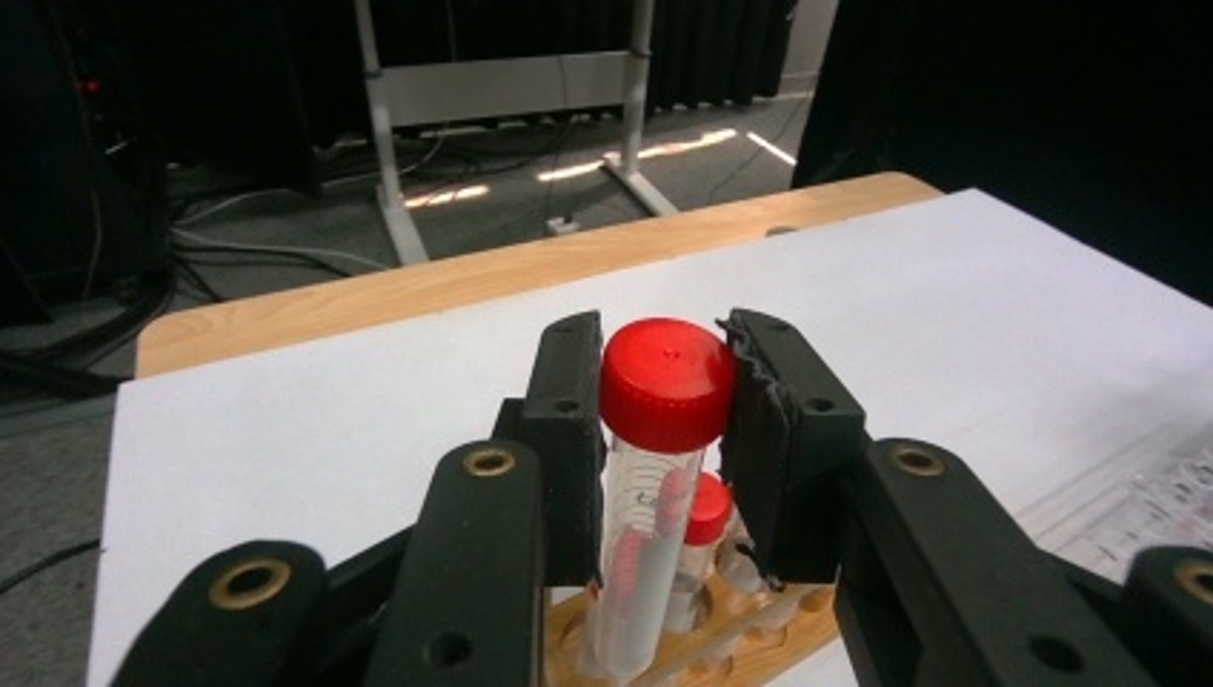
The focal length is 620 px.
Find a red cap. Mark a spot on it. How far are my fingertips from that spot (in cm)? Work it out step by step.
Where the fingertips would meet: at (660, 386), depth ≈ 11.4 cm
Red cap: at (668, 364), depth ≈ 8.8 cm
Forward = object depth − fingertip depth = 8.8 − 11.4 = -2.6 cm
Right of the fingertips ≈ -0.1 cm
Down from the fingertips ≈ -0.5 cm
Total distance = √(forward² + right² + down²) = √((-2.6)² + (-0.1)² + (-0.5)²) = 2.6 cm
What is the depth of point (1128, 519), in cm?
35.4
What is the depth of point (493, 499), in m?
0.06
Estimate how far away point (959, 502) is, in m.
0.06
